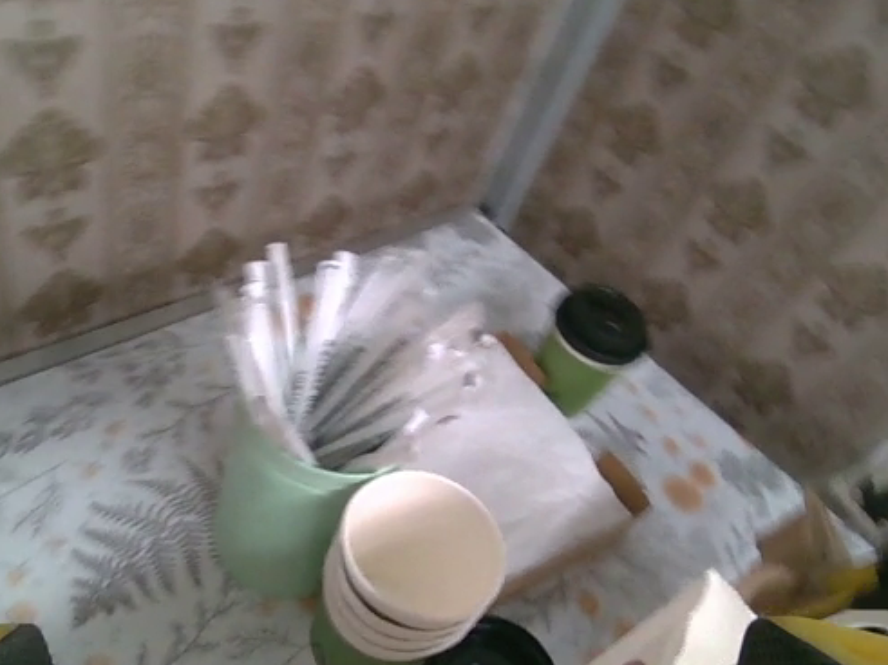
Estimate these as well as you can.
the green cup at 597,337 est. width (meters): 0.099
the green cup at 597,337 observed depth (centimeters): 58.8
